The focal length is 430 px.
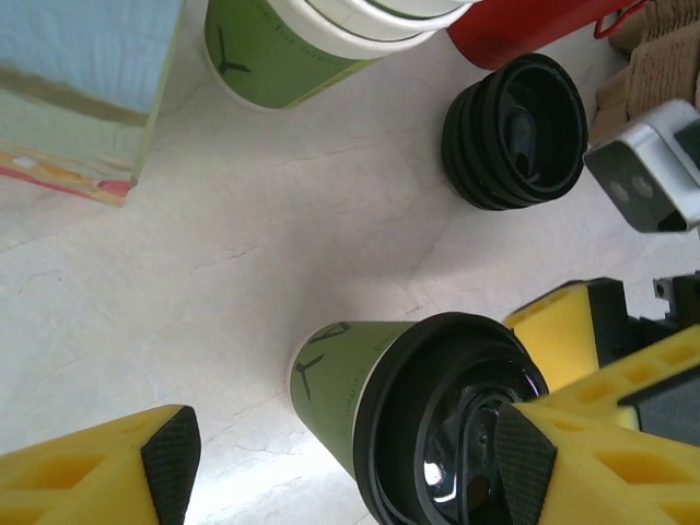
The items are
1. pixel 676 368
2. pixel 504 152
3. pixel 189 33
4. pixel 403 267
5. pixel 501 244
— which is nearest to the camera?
pixel 676 368

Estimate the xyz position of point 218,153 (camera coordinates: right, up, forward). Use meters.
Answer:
(-0.066, 0.058, 0.226)

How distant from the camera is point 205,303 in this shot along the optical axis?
0.222 m

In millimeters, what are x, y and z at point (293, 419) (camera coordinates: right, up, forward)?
(-29, -89, 245)

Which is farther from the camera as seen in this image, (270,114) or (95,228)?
(270,114)

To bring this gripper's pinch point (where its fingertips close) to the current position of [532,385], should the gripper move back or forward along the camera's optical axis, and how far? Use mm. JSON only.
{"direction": "forward", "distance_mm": 71}

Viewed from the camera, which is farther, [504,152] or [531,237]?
[531,237]

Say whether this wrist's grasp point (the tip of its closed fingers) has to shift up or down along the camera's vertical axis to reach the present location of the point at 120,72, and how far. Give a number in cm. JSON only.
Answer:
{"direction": "up", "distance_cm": 6.3}

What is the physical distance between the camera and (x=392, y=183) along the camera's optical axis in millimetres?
281

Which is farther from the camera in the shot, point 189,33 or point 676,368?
point 189,33

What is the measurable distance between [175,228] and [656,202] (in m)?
0.209

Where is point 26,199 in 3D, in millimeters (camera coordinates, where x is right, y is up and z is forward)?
(-138, 28, 185)

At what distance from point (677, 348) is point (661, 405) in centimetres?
2.5

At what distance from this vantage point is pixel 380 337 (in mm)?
176

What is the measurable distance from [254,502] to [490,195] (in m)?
0.231

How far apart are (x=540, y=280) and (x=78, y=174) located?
1.088 feet

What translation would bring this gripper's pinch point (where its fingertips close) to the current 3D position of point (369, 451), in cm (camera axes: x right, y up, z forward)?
(0.8, -2.8, 5.0)

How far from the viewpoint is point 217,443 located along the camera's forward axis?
0.224m

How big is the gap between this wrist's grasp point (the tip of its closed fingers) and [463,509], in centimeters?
7.9

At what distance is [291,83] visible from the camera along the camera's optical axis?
0.190m

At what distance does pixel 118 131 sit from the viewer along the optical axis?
0.087 m

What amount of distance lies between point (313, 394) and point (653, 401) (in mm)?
133

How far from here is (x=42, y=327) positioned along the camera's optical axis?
0.615 feet

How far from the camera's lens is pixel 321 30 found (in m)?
0.139

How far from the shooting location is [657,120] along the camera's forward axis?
14.1cm

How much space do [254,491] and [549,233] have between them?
0.296 m

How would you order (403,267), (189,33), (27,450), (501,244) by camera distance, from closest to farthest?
(27,450) → (189,33) → (403,267) → (501,244)
